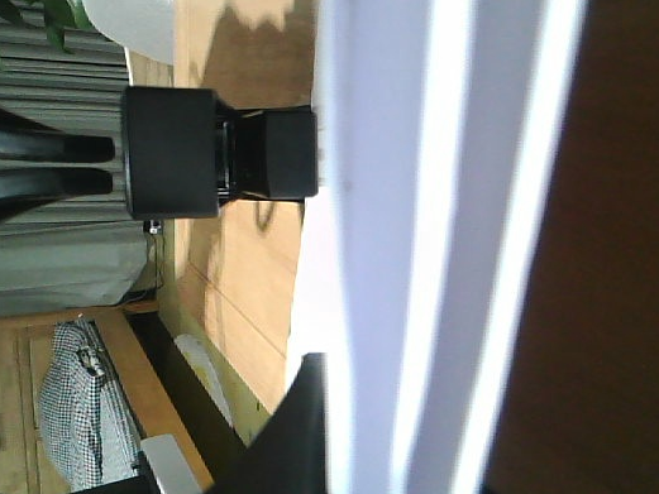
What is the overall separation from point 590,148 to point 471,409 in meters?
0.080

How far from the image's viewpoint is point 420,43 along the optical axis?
80 millimetres

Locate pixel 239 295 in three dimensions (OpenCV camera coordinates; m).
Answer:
(-0.052, 0.028, 0.362)

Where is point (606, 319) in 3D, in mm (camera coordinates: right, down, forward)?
(62, 16, 141)

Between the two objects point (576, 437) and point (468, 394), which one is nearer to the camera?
point (468, 394)

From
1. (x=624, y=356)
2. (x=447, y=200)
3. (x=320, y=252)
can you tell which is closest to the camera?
(x=447, y=200)

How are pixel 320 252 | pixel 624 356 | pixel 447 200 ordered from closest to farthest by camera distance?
pixel 447 200 < pixel 624 356 < pixel 320 252

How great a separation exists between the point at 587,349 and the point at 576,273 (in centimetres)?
1.8

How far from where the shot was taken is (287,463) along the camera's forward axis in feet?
0.259

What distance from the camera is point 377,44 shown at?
3.25 inches

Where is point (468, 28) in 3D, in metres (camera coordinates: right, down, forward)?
(0.018, -0.028, 0.080)

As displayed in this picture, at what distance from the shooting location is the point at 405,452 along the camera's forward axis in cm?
8.1

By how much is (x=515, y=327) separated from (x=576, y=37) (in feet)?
0.242

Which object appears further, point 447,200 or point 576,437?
point 576,437

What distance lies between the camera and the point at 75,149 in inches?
6.58

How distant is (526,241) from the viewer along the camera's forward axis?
0.522 ft

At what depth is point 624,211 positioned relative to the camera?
135 millimetres

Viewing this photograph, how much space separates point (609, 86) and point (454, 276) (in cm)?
7.4

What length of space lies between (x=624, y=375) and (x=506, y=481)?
53 mm

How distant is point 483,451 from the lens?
0.180m

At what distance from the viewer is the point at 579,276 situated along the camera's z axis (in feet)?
0.482

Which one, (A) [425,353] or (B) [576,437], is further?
(B) [576,437]

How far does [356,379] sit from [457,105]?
4.8 centimetres
